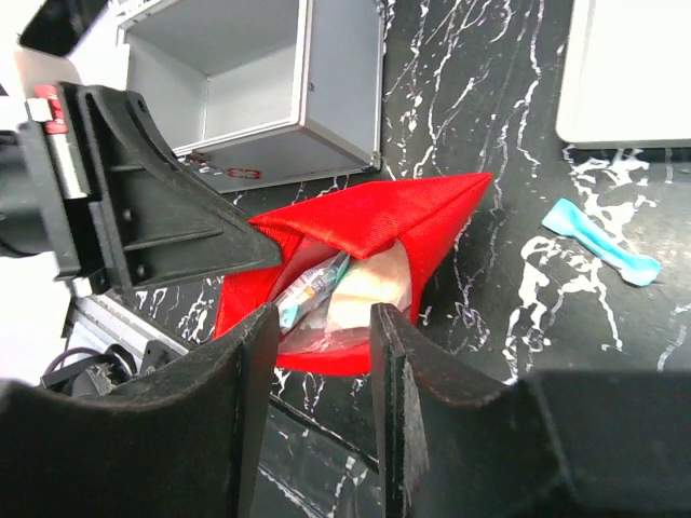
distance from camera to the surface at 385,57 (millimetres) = 389
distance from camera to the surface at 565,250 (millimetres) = 294
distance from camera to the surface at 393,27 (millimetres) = 387
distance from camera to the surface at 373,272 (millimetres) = 264
